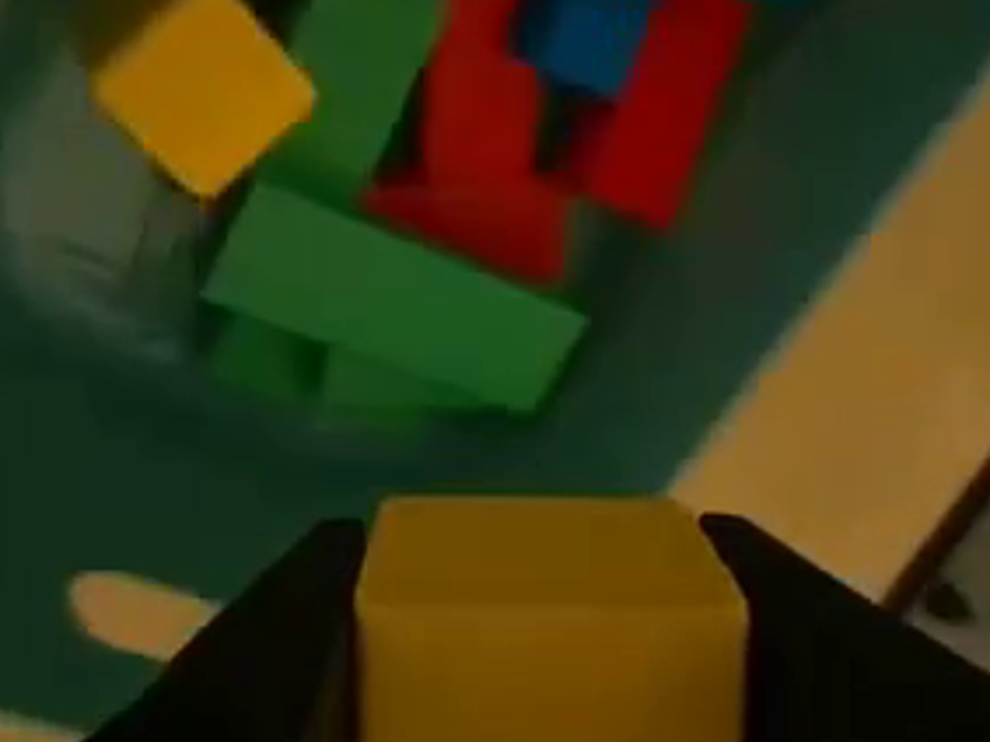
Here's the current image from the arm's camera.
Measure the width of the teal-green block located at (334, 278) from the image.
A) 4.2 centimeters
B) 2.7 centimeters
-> B) 2.7 centimeters
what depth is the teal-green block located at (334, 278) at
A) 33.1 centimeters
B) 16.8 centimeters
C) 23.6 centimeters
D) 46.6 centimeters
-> C) 23.6 centimeters
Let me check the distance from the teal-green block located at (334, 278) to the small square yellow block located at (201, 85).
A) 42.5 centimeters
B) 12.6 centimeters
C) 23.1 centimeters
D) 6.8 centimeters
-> D) 6.8 centimeters
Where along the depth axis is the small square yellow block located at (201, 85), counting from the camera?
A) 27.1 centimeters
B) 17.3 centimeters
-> B) 17.3 centimeters
